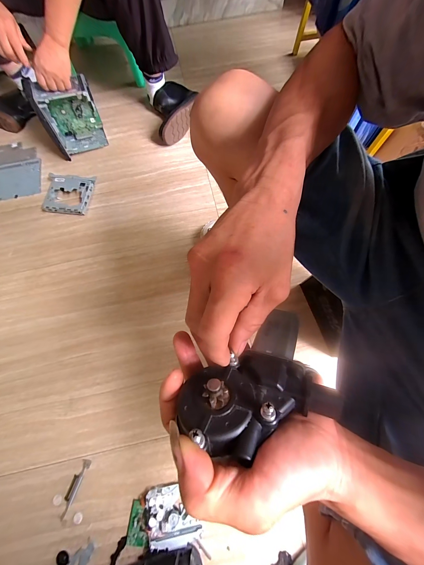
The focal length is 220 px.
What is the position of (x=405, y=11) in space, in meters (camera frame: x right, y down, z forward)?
(0.157, -0.220, 0.181)

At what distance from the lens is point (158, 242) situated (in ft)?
2.393

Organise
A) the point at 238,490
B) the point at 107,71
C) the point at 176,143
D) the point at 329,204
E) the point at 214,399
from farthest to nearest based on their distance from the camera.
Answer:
the point at 107,71 → the point at 176,143 → the point at 329,204 → the point at 214,399 → the point at 238,490

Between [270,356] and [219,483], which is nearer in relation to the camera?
[219,483]

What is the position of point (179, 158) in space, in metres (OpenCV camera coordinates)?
(-0.114, -0.440, 0.794)

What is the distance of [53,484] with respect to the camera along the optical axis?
0.554 meters

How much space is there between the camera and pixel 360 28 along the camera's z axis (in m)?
0.216

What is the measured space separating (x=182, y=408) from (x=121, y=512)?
623 mm

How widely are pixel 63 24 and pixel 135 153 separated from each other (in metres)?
0.321

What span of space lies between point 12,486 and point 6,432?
0.406 ft

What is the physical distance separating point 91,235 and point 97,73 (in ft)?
2.462

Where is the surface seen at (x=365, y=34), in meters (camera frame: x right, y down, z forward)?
(0.146, -0.235, 0.212)

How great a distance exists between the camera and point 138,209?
2.470 ft

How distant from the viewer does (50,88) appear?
621 mm

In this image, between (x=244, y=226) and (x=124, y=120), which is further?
(x=124, y=120)

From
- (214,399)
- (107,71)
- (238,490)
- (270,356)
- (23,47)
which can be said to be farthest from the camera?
(107,71)

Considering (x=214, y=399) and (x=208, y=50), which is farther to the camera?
(x=208, y=50)

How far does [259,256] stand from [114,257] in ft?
2.192

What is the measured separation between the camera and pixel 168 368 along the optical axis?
2.029ft

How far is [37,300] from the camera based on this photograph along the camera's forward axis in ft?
2.204

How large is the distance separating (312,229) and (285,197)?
0.225 m

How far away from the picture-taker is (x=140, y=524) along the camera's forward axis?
51.9cm

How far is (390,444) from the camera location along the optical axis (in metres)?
0.249
